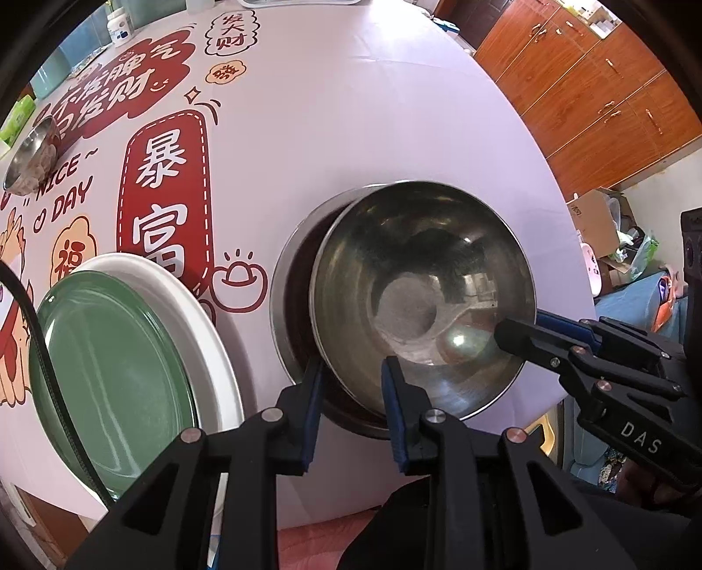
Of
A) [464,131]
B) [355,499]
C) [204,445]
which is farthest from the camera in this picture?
[464,131]

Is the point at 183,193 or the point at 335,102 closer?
the point at 183,193

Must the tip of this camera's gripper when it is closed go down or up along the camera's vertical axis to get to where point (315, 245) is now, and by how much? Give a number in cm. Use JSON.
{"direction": "up", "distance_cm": 6.2}

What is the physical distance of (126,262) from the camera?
0.481 ft

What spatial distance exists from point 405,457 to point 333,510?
15.9cm

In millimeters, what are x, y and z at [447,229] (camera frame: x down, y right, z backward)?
(-40, 57, -146)

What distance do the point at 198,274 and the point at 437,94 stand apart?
0.337 m

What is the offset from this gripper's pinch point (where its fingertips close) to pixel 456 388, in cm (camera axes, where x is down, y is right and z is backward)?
(1.8, 6.2, -1.0)

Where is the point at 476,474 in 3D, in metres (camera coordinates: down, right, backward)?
(0.045, 0.032, -0.052)

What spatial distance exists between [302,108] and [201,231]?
0.155 m

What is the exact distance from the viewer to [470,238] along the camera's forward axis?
0.145 metres

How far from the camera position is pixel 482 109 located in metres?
0.269

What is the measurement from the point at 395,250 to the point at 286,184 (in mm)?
109

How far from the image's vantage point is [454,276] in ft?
0.527

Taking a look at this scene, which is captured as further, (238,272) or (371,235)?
(238,272)

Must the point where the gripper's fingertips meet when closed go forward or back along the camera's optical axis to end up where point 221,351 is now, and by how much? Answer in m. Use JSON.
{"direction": "forward", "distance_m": 0.022}

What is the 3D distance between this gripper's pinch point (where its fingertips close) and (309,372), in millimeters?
30

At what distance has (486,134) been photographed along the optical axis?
10.18 inches

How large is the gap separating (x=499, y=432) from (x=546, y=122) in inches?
71.04

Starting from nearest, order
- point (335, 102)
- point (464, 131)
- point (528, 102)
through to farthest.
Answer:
1. point (335, 102)
2. point (464, 131)
3. point (528, 102)

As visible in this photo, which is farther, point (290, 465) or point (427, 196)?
point (427, 196)

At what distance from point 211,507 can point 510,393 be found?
0.248 m

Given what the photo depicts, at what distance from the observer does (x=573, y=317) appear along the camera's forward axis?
24.1 centimetres

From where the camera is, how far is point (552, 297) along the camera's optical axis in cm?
23.6

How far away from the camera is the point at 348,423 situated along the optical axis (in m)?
0.133

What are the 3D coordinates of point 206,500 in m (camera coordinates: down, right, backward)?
(0.056, -0.040, -0.051)

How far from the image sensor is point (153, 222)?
172 millimetres
